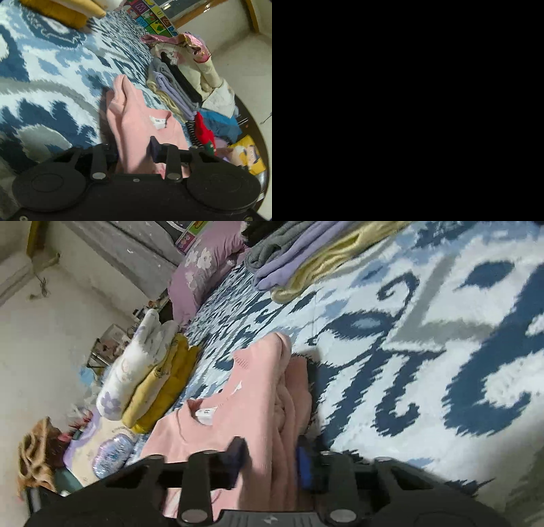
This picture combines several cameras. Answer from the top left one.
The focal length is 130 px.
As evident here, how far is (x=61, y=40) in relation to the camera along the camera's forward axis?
0.507 feet

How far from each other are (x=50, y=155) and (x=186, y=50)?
94.1 cm

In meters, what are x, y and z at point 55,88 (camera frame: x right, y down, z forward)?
(-0.086, -0.023, 0.115)

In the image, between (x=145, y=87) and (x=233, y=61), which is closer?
(x=145, y=87)

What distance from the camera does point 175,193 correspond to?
49 millimetres

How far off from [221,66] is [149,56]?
140.7 centimetres

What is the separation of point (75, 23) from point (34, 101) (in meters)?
0.210

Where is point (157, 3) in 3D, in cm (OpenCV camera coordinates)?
(25.9, -128.6, 112.3)

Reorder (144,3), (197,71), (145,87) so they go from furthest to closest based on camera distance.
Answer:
1. (144,3)
2. (197,71)
3. (145,87)

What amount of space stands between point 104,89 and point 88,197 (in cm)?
16.2

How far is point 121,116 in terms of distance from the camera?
14.4 centimetres

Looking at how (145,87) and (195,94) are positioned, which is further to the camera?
(195,94)

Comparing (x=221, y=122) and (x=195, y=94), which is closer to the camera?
(x=195, y=94)

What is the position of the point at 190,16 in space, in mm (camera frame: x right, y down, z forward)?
(730, -1271, 1264)

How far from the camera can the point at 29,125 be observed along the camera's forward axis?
2.91 inches

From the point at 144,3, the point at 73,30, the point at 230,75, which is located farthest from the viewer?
the point at 230,75

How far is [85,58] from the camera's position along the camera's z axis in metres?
0.189

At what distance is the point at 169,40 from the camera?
86.7 centimetres

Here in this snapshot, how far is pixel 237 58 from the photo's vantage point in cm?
129.6

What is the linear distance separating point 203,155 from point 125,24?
107.7cm

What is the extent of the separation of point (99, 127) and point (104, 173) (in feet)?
0.274

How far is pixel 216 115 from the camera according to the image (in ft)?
2.868

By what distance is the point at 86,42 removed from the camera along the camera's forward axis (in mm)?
217
